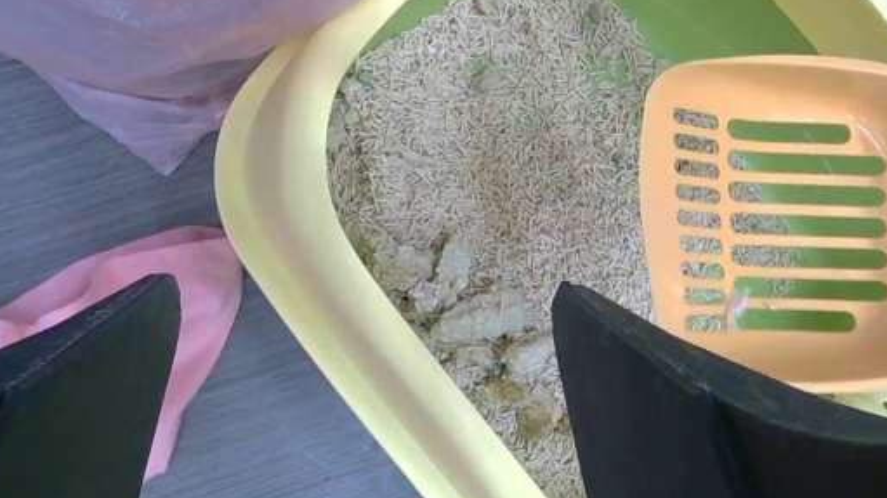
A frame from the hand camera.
Q: Determine if the end effector, advanced 9 centimeters along its pointing direction, would still be short of the clumped litter at (512, 143). Return JSON.
A: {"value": true}
Q: Lateral offset, tool tip to the clumped litter at (512, 143)? Use cm. Return JSON. Positive means left.
A: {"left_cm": -7.7}
